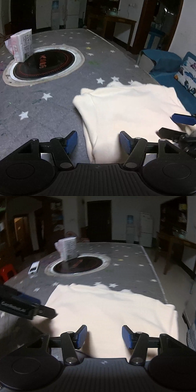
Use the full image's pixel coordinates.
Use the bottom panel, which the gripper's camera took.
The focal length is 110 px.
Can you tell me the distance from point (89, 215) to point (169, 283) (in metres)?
4.252

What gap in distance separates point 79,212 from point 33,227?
205.2cm

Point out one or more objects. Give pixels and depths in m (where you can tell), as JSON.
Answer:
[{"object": "garment", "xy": [112, 310], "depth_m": 0.210}, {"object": "red stool", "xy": [6, 271]}]

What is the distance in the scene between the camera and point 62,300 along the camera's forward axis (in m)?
0.239

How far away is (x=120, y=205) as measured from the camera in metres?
3.437

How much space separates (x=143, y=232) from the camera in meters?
3.562

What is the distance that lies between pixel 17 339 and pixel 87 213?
202.43 inches

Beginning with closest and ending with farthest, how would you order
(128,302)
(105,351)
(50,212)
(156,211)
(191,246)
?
1. (105,351)
2. (128,302)
3. (191,246)
4. (50,212)
5. (156,211)

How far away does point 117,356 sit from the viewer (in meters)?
0.141

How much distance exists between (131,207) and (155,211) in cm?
96.5

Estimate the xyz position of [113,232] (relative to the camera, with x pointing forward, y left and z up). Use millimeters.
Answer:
(4205, -610, 2623)

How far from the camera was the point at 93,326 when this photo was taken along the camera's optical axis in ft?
0.600

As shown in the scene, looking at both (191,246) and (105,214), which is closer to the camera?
(191,246)

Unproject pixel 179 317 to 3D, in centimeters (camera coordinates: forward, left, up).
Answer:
(102.4, -93.3, -25.6)

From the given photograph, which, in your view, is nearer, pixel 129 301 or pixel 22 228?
pixel 129 301

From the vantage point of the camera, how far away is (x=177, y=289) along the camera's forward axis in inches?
58.00

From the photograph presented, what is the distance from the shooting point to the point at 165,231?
3301 mm

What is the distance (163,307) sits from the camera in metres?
0.201
